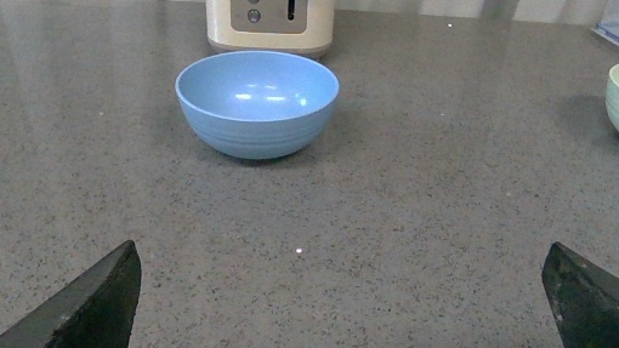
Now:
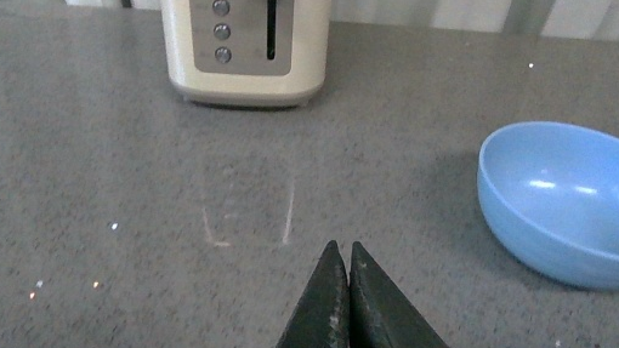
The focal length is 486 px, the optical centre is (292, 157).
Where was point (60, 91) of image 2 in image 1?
[117, 54]
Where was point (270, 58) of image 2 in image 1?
[290, 19]
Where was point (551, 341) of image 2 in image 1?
[501, 190]
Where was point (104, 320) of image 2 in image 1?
[179, 176]
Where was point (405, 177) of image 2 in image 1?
[397, 105]
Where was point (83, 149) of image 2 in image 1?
[144, 88]
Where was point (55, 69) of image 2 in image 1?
[110, 40]
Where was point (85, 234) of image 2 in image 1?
[156, 133]
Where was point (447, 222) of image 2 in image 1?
[428, 130]
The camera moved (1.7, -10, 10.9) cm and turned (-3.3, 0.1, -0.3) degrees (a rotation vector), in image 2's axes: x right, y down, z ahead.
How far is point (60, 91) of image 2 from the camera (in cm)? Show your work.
In image 1: (117, 54)
Lens distortion: small
Without the rotation = (117, 54) rotated by (3.3, -0.1, 0.3) degrees = (114, 23)
Parallax in y = 23 − 91 = -68 px
Pixels from centre = 23 − 157 = -134 px
Depth = (focal length × move down − pixels from centre × move ahead) ÷ parallax = (486 × (-10) − (-134) × 10.9) ÷ (-68) = (-4860 − (-1460.6)) ÷ (-68) = -3399.4 ÷ (-68) = 50.0 cm
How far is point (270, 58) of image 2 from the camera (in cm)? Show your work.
In image 1: (290, 19)
Lens distortion: small
Without the rotation = (290, 19) rotated by (3.3, -0.1, 0.3) degrees = (290, -12)
Parallax in y = -12 − 58 = -70 px
Pixels from centre = -12 − 157 = -169 px
Depth = (focal length × move down − pixels from centre × move ahead) ÷ parallax = (486 × (-10) − (-169) × 10.9) ÷ (-70) = (-4860 − (-1842.1)) ÷ (-70) = -3017.9 ÷ (-70) = 43.1 cm
